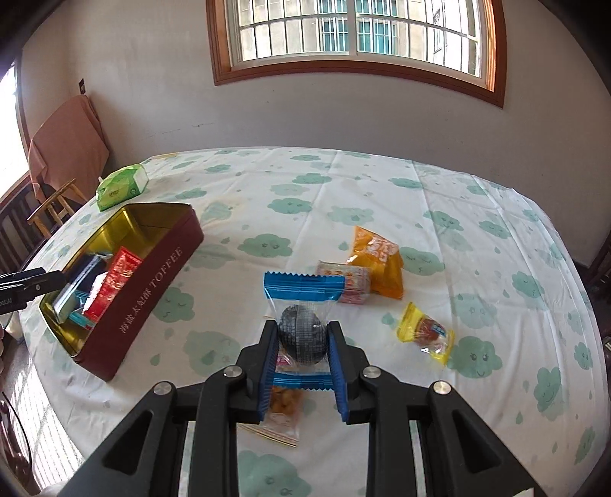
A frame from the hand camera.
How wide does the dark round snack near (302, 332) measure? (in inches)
Around 1.2 in, I'd say.
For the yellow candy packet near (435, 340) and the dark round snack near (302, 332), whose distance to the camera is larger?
I think the yellow candy packet.
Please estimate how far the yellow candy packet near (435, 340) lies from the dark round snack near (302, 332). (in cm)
Around 12.8 cm.
